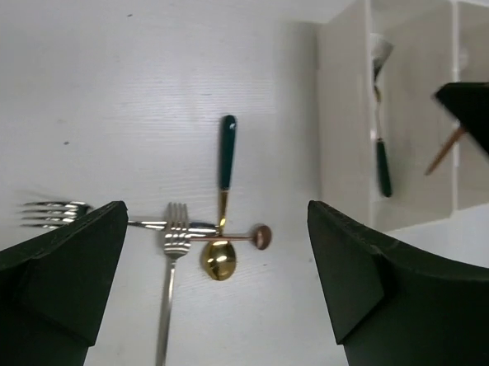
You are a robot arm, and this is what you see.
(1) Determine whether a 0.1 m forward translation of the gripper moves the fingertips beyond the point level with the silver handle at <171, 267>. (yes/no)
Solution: yes
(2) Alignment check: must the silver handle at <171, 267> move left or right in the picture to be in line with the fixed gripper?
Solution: right
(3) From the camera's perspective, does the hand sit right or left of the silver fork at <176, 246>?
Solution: right
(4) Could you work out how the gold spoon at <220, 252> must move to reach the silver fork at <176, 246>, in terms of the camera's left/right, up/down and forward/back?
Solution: left by 0.046 m, up by 0.011 m, back by 0.018 m
